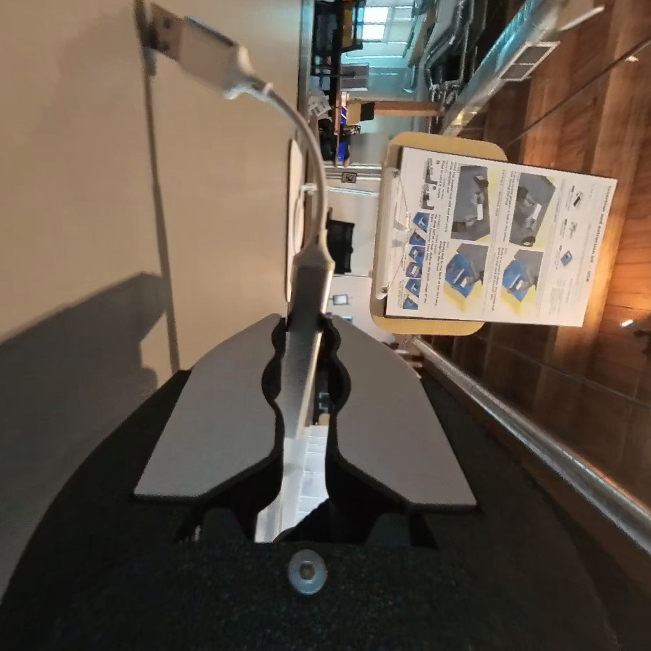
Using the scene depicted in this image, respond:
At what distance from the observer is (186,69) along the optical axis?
116 millimetres

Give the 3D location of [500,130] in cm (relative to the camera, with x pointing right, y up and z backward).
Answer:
(259.5, 290.7, -530.2)

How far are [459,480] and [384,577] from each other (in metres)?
0.028

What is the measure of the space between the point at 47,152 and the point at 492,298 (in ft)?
2.277

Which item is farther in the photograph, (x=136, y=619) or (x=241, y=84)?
(x=241, y=84)

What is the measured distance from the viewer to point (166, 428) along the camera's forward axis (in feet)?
0.241

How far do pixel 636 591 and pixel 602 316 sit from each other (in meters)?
2.270

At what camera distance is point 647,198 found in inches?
120.38

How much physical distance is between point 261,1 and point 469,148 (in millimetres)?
452

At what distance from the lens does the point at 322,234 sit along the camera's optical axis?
0.139 meters

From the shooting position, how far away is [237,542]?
54 mm

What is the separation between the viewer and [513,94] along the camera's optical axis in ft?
16.881

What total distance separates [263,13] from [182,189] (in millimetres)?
226

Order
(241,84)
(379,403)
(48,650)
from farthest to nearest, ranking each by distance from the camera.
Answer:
(241,84) → (379,403) → (48,650)

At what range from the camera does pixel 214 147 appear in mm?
184

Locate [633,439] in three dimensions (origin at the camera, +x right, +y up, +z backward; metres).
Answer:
(2.526, -0.951, -2.877)

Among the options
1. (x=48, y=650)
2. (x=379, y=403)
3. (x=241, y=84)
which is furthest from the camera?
(x=241, y=84)

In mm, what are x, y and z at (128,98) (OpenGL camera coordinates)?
(-65, 73, -107)

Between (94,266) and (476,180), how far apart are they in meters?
0.663

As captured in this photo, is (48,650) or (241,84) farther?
(241,84)

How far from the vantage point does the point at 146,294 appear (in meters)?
0.122

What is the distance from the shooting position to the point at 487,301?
65.5cm
